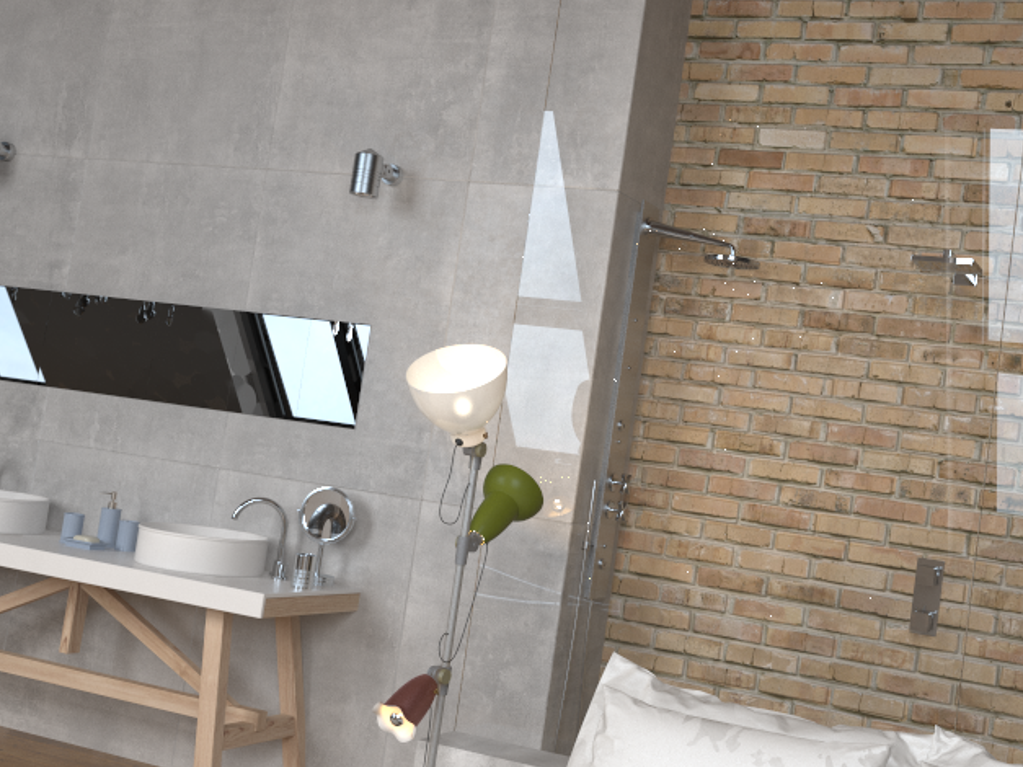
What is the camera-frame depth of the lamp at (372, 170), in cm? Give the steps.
Edge pixels: (351, 174), (401, 174)
Actual size across the line of sight ≈ 17.8 cm
Size in pixels = 401 - 351 = 50 px
Focal length ≈ 1450 px
Depth = focal length · actual size / size in pixels = 1450 · 17.8 / 50 = 516.2 cm
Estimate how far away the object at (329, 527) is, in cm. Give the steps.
Edge pixels: (304, 498), (320, 585)
Actual size across the line of sight ≈ 30.8 cm
Size in pixels = √((320 - 304)² + (585 - 498)²) = 88 px
Depth = focal length · actual size / size in pixels = 1450 · 30.8 / 88 = 507.5 cm
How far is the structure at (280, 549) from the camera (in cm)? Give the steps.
Edge pixels: (236, 508), (284, 578)
Actual size across the line of sight ≈ 29.7 cm
Size in pixels = √((284 - 236)² + (578 - 508)²) = 85 px
Depth = focal length · actual size / size in pixels = 1450 · 29.7 / 85 = 506.6 cm
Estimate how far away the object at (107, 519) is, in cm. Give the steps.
Edge pixels: (114, 491), (106, 546)
Actual size across the line of sight ≈ 20.6 cm
Size in pixels = √((114 - 106)² + (546 - 491)²) = 56 px
Depth = focal length · actual size / size in pixels = 1450 · 20.6 / 56 = 533.4 cm
